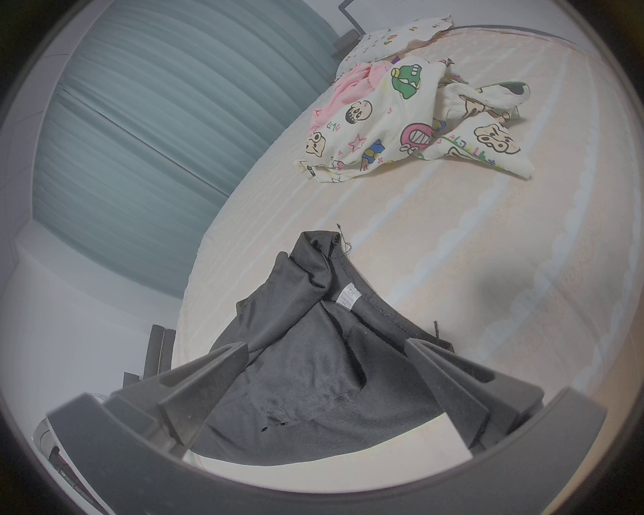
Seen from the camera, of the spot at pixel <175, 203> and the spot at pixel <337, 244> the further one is the spot at pixel <175, 203>.
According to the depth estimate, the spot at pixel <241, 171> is one hundred thirty-three centimetres from the camera.
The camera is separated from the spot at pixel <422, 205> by sixteen centimetres.
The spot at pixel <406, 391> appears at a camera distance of nine centimetres.
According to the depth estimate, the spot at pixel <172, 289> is one hundred eighty-one centimetres from the camera.
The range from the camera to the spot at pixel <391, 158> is eighteen centimetres.
